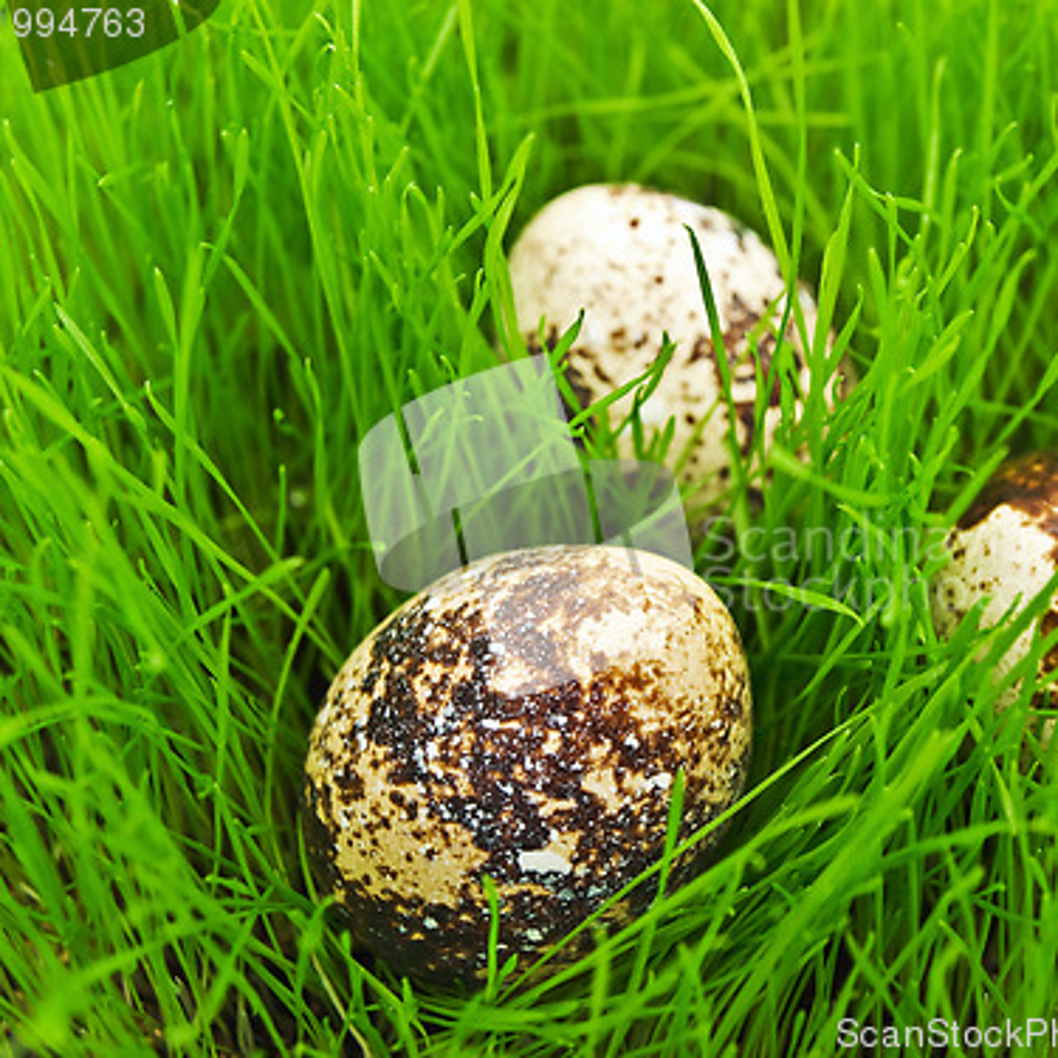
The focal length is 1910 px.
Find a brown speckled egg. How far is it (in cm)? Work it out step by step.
Position in the image: (520, 751)
Endpoints: (339, 898), (718, 599)
Span in the image = √((718 − 339)² + (898 − 599)²) = 483 px
Actual span ≈ 3.1 cm
Distance from the camera = focal length × actual span / span in the image = 1910 × 3.1 / 483 = 12.3 cm
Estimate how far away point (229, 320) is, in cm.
15.6
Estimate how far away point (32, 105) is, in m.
0.145
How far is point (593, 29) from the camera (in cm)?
17.2
